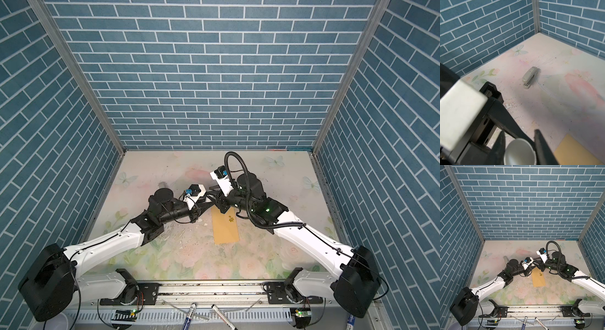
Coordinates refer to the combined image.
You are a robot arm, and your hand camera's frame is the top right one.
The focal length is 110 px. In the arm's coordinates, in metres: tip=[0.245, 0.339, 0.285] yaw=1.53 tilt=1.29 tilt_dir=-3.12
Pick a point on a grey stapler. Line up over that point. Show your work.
Grey stapler: at (530, 77)
Spot straight below the gripper: (520, 141)
Offset right in the image ≈ 0.010 m
Offset up in the image ≈ 0.293 m
Image right, in the arm's axes = (cos(yaw), sin(yaw)) = (cos(1.53), sin(1.53)) = (0.041, 0.999)
Image up, in the arm's axes = (-sin(yaw), cos(yaw)) = (-0.999, 0.041)
Move = offset right * image right + offset up * image up = 0.010 * (0.041, 0.999) + 0.293 * (-0.999, 0.041) = (-0.292, 0.022) m
New position = tip + move = (0.245, 0.339) + (-0.292, 0.022) = (-0.047, 0.361) m
Distance to move = sqrt((-0.292)^2 + 0.022^2) = 0.293 m
Lined up before moving (within 0.02 m)? 0.293 >= 0.02, so no
